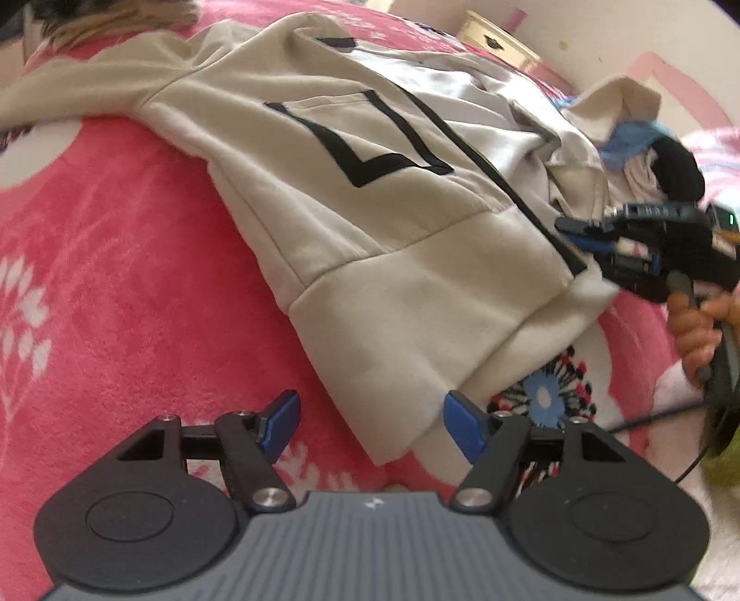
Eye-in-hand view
Which is at less depth: point x=97, y=445 or point x=160, y=291?
point x=97, y=445
What depth does the camera see the beige jacket seen at x=352, y=194 at? Report lengths in centimetres. No need to be exact. Digits only.
21
is point x=218, y=480 more distant from the lens than point x=656, y=338
no
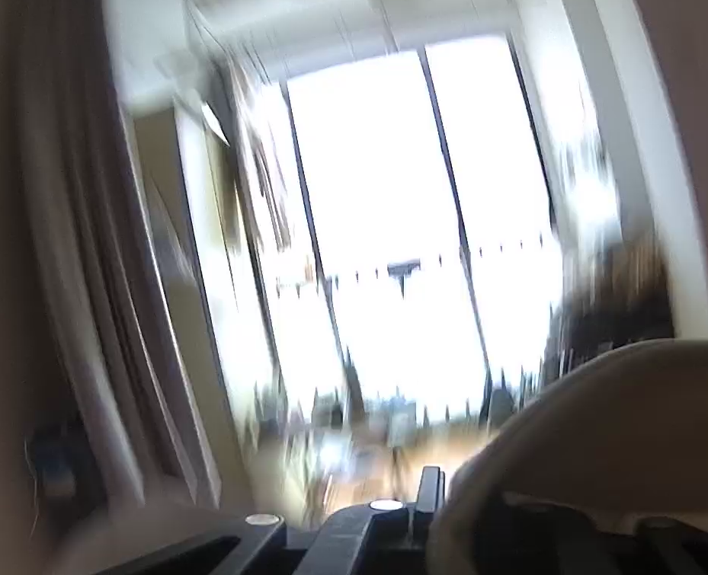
Which is at less depth: point x=402, y=277 or point x=628, y=271?
point x=628, y=271
What depth does the camera see point x=258, y=563 at? Report lengths in centimetres. No need to be exact. Digits only.
8
is point x=565, y=338 more distant from the lens than point x=373, y=243
no
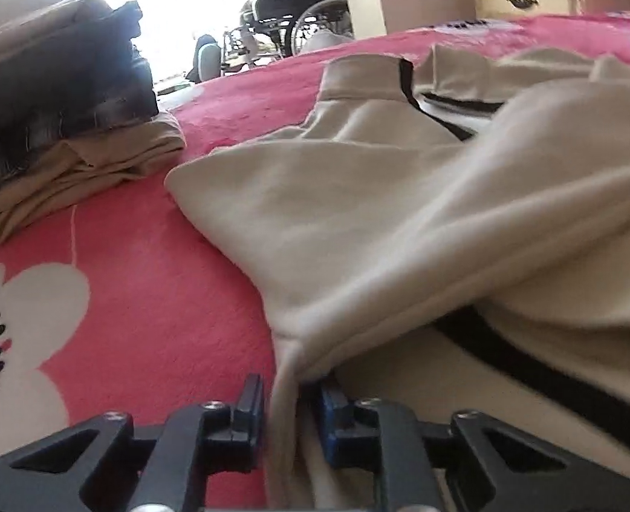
Which is at less depth: the pink flowered blanket seen at x=137, y=290 or point x=139, y=124?
pink flowered blanket seen at x=137, y=290
What depth does the camera see point x=68, y=26 at? Report lengths in centimetres. No need to be exact. Digits only.
32
is point x=191, y=507 more distant from the lens than the wheelchair seen at x=302, y=11
no
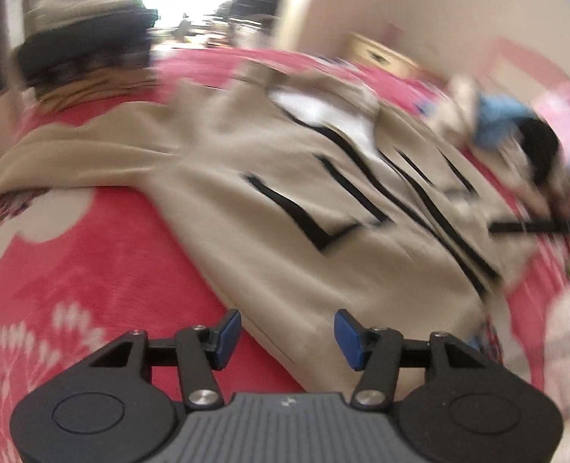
Which is at less depth: point x=134, y=359 or the pink blanket seen at x=77, y=263?
point x=134, y=359
What depth does the camera see point x=69, y=154 at? Report lengths in centimetres. No need to be exact. Digits only.
26
is point x=69, y=345 more distant from the lens than point x=231, y=123
no
